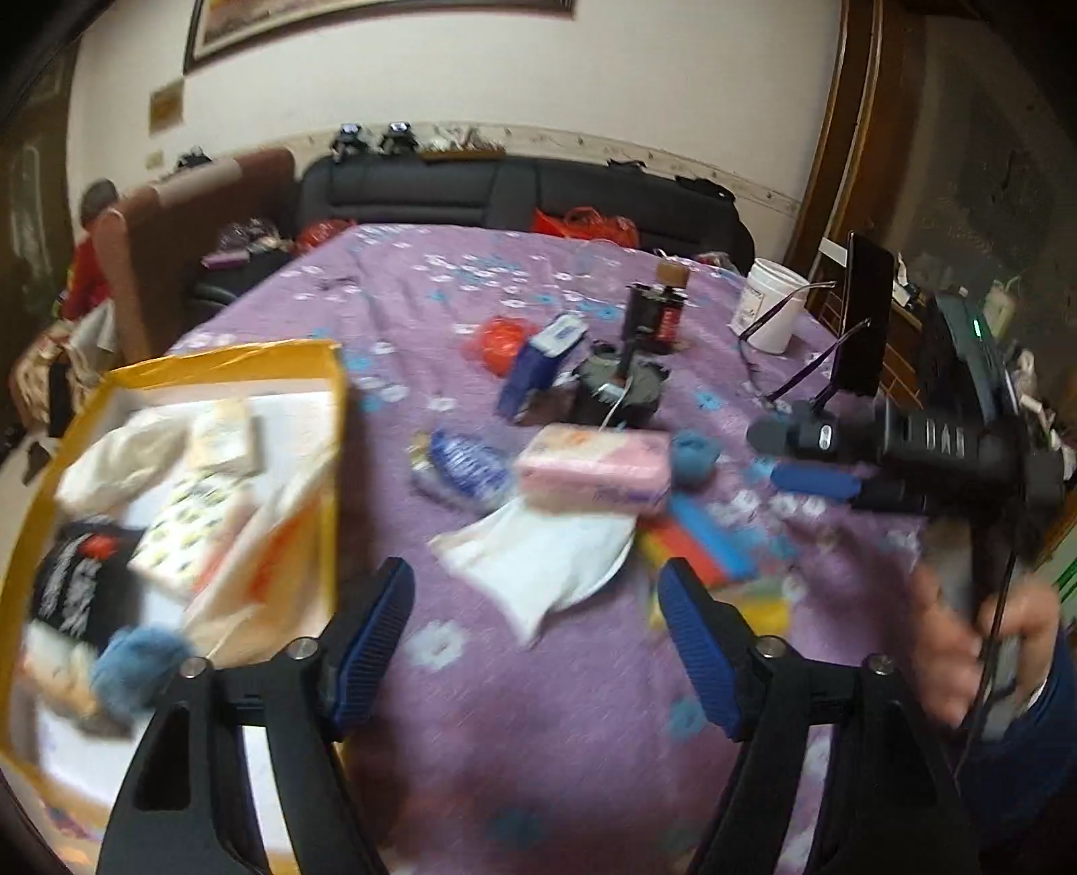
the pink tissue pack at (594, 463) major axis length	0.079 m
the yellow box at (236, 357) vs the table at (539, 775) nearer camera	the table
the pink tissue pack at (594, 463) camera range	0.201 m
